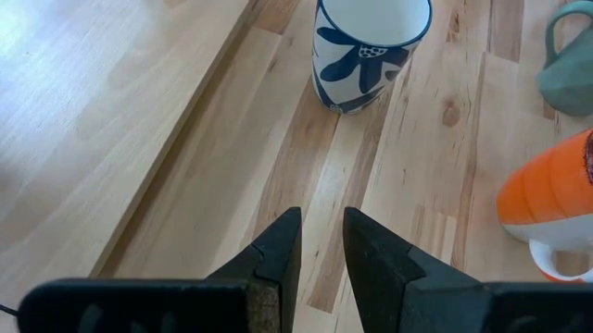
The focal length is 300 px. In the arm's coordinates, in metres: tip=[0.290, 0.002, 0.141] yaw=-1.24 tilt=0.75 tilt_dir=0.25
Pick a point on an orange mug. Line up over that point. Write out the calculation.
Orange mug: pixel (544, 200)
Where the gripper would land: (297, 263)
Error right in the picture ~ 0.176 m
Error up in the picture ~ 0.039 m
Picture right, in the arm's axes = (cos(yaw), sin(yaw)) = (cos(-1.24), sin(-1.24)) = (0.325, -0.946)
Picture up, in the arm's axes = (-sin(yaw), cos(yaw)) = (0.946, 0.325)
Move = error right * picture right + error up * picture up = 0.176 * (0.325, -0.946) + 0.039 * (0.946, 0.325) = (0.094, -0.154) m
Target = tip + move = (0.290, 0.002) + (0.094, -0.154) = (0.384, -0.152) m
Distance to move = sqrt(0.094**2 + (-0.154)**2) = 0.180 m
Lined up to begin with (within 0.02 m)? 0.180 >= 0.02, so no
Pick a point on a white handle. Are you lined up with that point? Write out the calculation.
White handle: pixel (542, 252)
Where the gripper would land: (297, 263)
Error right in the picture ~ 0.189 m
Error up in the picture ~ 0.005 m
Picture right, in the arm's axes = (cos(yaw), sin(yaw)) = (cos(-1.24), sin(-1.24)) = (0.325, -0.946)
Picture up, in the arm's axes = (-sin(yaw), cos(yaw)) = (0.946, 0.325)
Move = error right * picture right + error up * picture up = 0.189 * (0.325, -0.946) + 0.005 * (0.946, 0.325) = (0.066, -0.177) m
Target = tip + move = (0.290, 0.002) + (0.066, -0.177) = (0.356, -0.175) m
Distance to move = sqrt(0.066**2 + (-0.177)**2) = 0.189 m
Lined up (within 0.02 m)? 0.189 >= 0.02, so no
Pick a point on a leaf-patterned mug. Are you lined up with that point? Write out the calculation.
Leaf-patterned mug: pixel (369, 32)
Where the gripper would land: (297, 263)
Error right in the picture ~ 0.042 m
Error up in the picture ~ 0.140 m
Picture right, in the arm's axes = (cos(yaw), sin(yaw)) = (cos(-1.24), sin(-1.24)) = (0.325, -0.946)
Picture up, in the arm's axes = (-sin(yaw), cos(yaw)) = (0.946, 0.325)
Move = error right * picture right + error up * picture up = 0.042 * (0.325, -0.946) + 0.140 * (0.946, 0.325) = (0.146, 0.006) m
Target = tip + move = (0.290, 0.002) + (0.146, 0.006) = (0.436, 0.008) m
Distance to move = sqrt(0.146**2 + 0.006**2) = 0.146 m
Lined up (within 0.02 m)? 0.146 >= 0.02, so no
